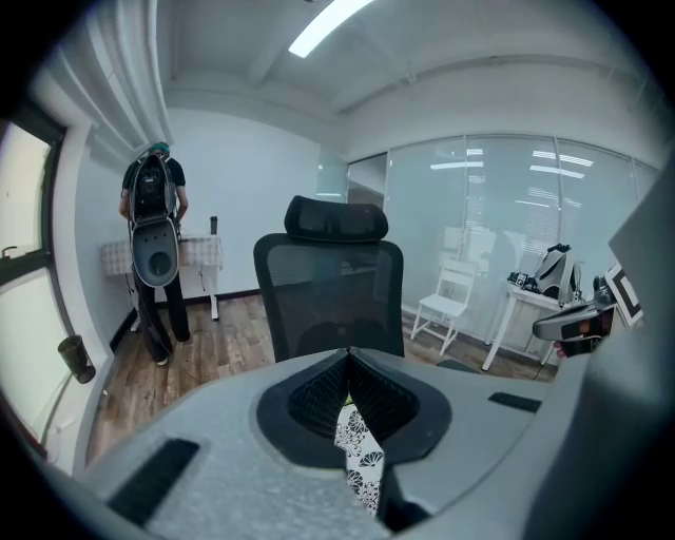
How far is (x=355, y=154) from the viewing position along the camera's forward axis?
8.190 feet

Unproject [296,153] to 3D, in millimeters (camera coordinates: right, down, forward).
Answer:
(-675, -1753, 2024)

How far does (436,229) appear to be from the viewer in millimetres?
1749

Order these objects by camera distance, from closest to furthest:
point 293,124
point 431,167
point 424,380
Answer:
point 424,380, point 431,167, point 293,124

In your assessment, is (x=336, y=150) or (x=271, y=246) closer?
(x=271, y=246)

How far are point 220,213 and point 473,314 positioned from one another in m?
3.176

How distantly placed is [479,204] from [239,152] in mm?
2885

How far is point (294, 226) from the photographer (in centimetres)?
45.9

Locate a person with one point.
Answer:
[180,197]

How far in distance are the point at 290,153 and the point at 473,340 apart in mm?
3382

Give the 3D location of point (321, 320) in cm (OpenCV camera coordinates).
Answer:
(-6.1, 14.5, 45.4)

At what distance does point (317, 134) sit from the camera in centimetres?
216.1

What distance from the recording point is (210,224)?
5.056ft

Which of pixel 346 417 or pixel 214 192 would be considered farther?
pixel 214 192

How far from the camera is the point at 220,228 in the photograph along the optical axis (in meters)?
1.637

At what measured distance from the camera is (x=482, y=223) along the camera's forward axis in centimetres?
135.1

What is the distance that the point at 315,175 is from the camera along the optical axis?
2.318 metres

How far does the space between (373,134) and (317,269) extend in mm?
2892
